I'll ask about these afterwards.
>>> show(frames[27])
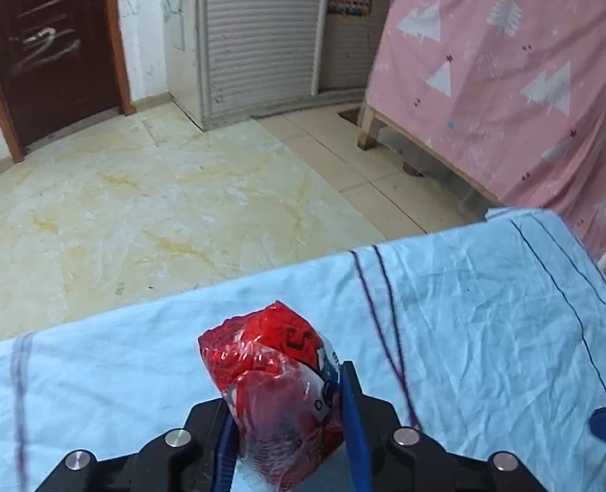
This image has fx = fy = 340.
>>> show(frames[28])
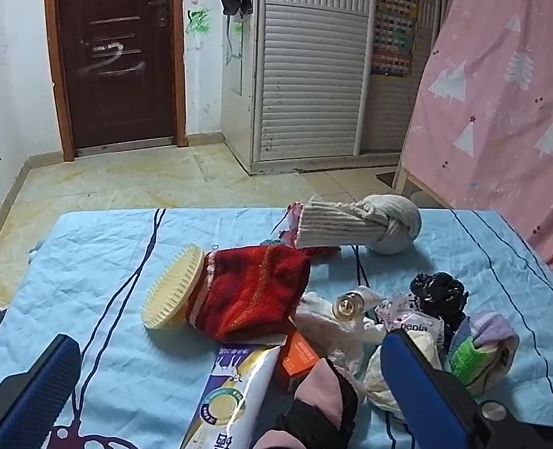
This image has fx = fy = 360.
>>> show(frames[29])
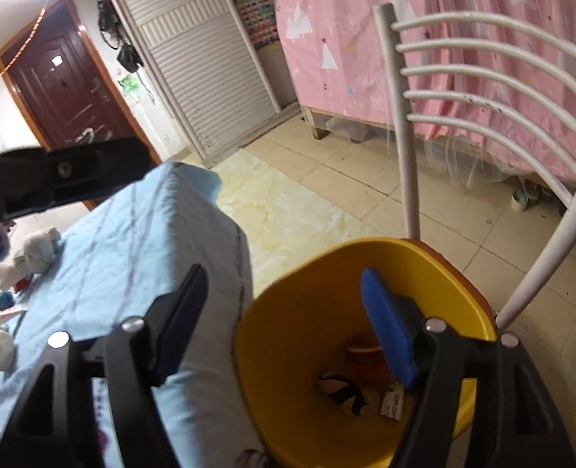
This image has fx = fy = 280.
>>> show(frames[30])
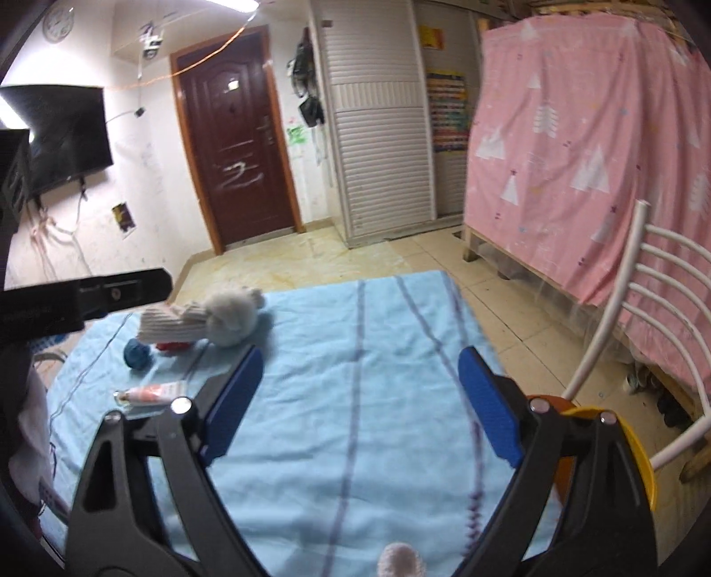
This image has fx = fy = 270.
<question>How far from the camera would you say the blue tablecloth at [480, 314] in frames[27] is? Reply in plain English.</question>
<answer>0.19 m or so.</answer>
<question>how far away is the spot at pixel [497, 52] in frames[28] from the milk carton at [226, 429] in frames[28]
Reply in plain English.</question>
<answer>Approximately 1.74 m.</answer>
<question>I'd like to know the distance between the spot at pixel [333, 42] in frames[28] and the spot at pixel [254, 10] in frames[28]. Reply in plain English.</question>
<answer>It comes to 0.52 m.</answer>
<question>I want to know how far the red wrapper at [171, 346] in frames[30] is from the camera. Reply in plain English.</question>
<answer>Around 0.25 m.</answer>
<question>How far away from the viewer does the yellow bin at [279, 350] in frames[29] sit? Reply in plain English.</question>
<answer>The camera is 0.32 m from the yellow bin at [279, 350] in frames[29].</answer>
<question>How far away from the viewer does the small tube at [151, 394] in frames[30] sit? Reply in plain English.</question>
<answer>Somewhere near 0.18 m.</answer>
